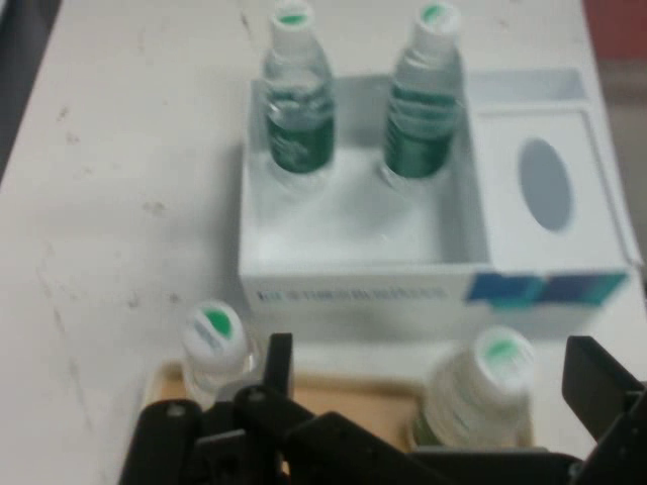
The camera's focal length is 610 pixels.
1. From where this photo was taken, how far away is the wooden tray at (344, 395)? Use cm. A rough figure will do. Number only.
49
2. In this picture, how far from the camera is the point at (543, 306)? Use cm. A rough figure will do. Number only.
49
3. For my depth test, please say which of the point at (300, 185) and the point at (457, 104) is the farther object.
point at (300, 185)
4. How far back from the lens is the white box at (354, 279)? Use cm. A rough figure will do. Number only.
45
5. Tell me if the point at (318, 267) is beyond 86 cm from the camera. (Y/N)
N.
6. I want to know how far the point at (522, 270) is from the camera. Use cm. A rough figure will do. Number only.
44
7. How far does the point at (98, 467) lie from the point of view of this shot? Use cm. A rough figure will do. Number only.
47
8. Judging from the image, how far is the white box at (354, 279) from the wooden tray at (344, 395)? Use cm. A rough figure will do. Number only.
10
